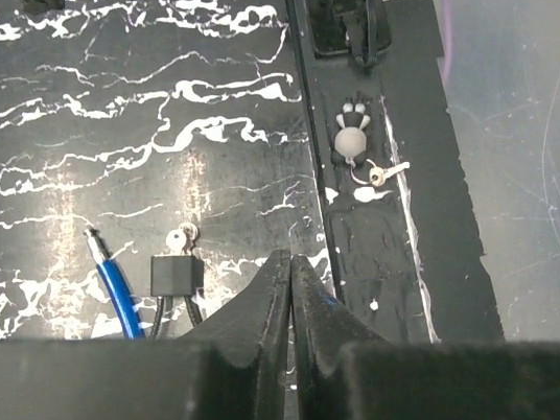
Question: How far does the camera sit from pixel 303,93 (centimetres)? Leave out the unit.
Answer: 39.7

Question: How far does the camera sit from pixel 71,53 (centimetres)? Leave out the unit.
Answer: 41.7

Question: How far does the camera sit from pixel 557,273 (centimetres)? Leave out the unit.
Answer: 35.1

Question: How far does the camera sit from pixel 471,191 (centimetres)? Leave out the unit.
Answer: 36.9

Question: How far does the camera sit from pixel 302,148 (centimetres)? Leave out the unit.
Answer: 38.6

